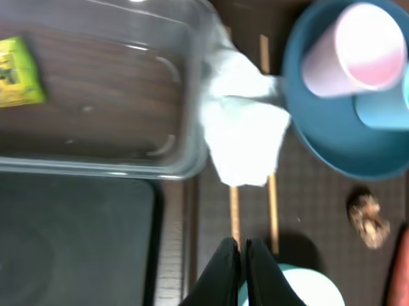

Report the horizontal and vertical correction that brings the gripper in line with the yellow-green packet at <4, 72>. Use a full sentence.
Move 19.8cm left and 3.3cm up to align with the yellow-green packet at <4, 72>.

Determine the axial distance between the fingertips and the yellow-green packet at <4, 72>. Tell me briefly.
Approx. 16.2cm.

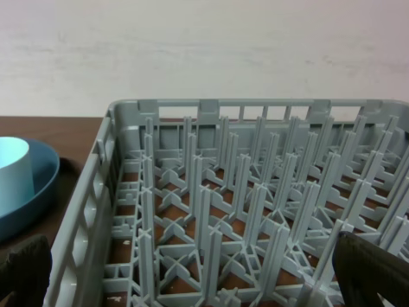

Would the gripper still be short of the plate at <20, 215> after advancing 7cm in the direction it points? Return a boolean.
true

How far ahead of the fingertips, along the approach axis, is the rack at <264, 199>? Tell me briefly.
I'd say 16.3cm.

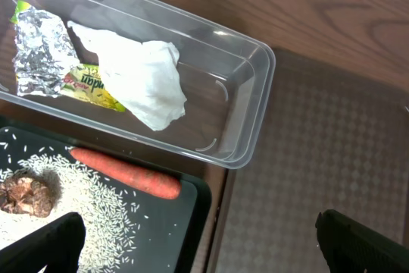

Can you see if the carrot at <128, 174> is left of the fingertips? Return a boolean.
true

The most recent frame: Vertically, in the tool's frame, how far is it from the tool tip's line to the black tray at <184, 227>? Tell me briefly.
Offset is 16.6cm down.

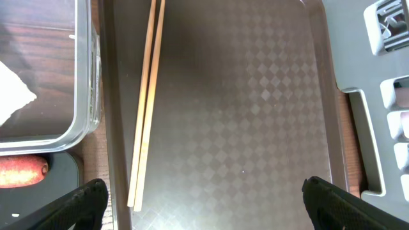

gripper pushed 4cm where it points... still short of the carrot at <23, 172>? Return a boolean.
true

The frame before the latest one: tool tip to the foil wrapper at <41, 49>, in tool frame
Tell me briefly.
I'd say 18.5cm left, 3.9cm up and 22.5cm forward.

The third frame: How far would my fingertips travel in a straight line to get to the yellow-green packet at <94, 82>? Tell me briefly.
About 26.1cm.

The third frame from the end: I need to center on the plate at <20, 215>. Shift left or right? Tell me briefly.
Left, that's it.

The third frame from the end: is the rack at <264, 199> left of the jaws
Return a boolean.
false

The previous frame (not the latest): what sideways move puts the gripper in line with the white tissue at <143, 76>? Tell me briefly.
Looks like 6.9cm left.

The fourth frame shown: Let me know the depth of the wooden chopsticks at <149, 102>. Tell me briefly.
The depth is 23.0cm.

